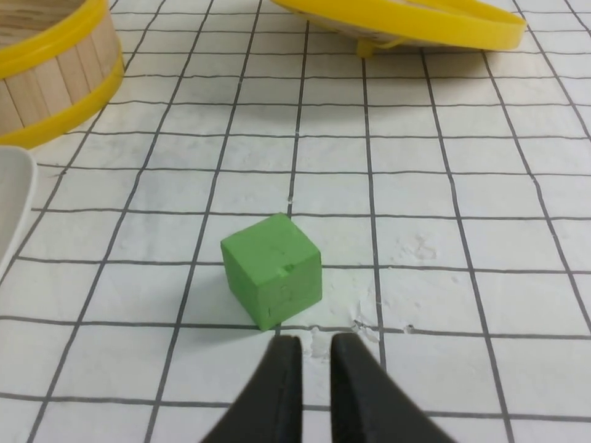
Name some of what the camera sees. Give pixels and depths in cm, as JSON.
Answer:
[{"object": "green cube", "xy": [273, 269], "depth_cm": 23.9}]

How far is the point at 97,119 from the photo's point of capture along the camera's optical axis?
1.288 feet

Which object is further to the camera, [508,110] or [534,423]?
[508,110]

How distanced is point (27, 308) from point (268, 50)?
0.290 meters

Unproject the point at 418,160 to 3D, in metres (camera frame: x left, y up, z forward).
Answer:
(-0.077, 0.038, 0.353)

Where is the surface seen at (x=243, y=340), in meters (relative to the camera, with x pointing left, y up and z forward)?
(0.024, -0.055, 0.256)

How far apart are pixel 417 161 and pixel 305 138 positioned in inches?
2.97

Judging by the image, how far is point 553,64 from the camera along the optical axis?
43.8cm

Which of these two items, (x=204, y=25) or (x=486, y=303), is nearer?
(x=486, y=303)

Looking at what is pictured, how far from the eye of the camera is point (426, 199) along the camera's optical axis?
32.7 centimetres

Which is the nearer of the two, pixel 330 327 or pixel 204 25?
pixel 330 327

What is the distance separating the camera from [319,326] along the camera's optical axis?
26.1 cm

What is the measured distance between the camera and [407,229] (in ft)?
1.011

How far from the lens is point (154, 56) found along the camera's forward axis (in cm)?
46.1

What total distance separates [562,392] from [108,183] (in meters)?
0.267

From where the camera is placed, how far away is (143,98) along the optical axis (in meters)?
0.413

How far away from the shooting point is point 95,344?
25.5 centimetres

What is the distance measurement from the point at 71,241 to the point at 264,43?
253mm
